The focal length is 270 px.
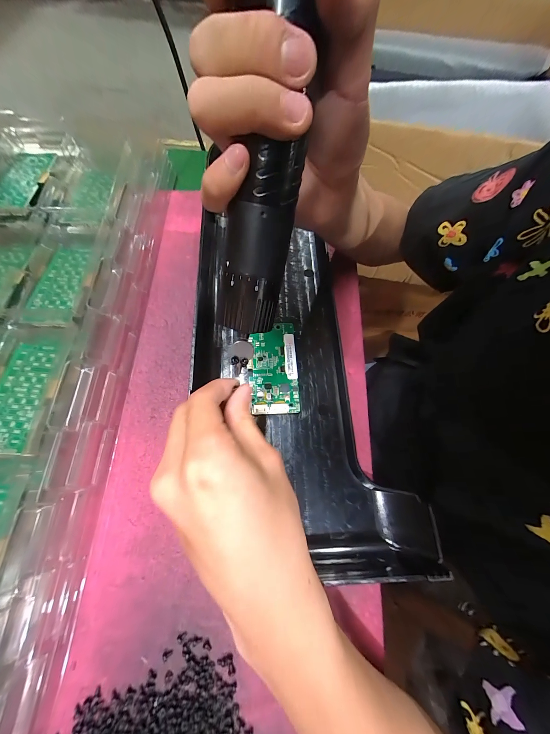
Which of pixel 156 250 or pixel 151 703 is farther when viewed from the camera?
pixel 156 250

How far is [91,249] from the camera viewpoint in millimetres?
279

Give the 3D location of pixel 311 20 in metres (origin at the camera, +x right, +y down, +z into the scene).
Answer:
(0.014, -0.132, 0.101)

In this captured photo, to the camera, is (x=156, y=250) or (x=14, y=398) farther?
(x=156, y=250)

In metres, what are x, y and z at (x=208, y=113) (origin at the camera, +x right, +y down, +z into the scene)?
(-0.028, -0.106, 0.111)

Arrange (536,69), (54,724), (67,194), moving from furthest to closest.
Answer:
(536,69), (67,194), (54,724)

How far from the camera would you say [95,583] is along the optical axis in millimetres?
205

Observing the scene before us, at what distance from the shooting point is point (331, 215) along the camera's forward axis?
0.609ft

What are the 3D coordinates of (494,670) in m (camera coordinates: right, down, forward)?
(0.155, 0.214, 0.187)

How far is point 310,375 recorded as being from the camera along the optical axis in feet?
0.885

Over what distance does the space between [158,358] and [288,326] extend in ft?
0.458

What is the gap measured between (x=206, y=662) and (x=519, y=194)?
449mm

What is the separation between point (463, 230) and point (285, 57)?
25.3cm

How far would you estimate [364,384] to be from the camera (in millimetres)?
272

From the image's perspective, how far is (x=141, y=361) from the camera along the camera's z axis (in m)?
0.273

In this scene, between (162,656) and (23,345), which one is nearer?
(162,656)

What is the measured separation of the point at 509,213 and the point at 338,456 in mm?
269

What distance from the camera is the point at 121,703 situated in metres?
0.182

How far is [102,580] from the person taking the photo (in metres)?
0.206

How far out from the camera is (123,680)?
0.613 feet

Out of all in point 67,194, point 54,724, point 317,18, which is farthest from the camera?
point 67,194

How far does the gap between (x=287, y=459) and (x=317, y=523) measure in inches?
2.18

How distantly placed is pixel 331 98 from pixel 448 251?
230 millimetres
